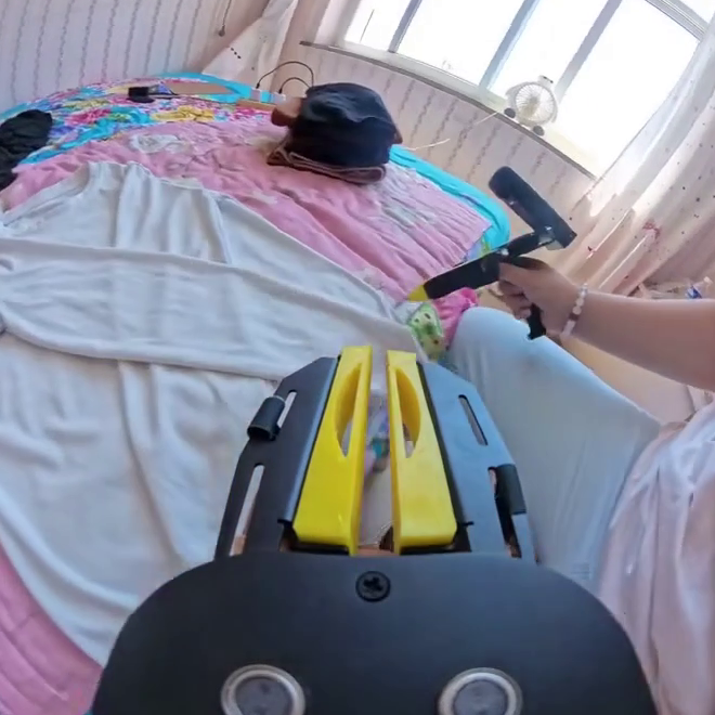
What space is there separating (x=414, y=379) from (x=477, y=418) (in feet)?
0.085

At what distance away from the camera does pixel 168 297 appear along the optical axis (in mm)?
310

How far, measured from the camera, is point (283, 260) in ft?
1.337

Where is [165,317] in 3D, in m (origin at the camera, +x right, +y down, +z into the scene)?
(-0.208, -0.041, 0.293)

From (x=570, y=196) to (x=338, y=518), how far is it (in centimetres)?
187.9

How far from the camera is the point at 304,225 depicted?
476 mm

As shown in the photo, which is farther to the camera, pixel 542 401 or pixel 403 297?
pixel 403 297

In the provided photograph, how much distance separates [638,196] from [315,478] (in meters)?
1.778

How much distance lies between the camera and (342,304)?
15.31 inches

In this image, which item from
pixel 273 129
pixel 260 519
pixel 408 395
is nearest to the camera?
pixel 260 519

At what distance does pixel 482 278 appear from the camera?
0.333 m

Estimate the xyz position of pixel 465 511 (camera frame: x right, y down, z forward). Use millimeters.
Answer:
(24, 36, 63)

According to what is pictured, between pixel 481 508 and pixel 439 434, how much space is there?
2.5 cm

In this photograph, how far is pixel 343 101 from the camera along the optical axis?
2.066 feet

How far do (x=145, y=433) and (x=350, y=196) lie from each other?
59.6cm

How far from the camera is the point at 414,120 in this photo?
1.444 metres

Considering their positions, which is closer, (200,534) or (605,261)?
(200,534)

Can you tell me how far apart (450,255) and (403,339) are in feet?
1.021

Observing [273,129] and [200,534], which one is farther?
[273,129]

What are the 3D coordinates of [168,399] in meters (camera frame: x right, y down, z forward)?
(-0.168, 0.037, 0.243)

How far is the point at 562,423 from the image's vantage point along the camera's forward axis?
31.2 cm

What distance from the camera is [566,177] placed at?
47.44 inches

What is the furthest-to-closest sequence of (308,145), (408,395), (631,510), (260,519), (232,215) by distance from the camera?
1. (308,145)
2. (232,215)
3. (631,510)
4. (408,395)
5. (260,519)
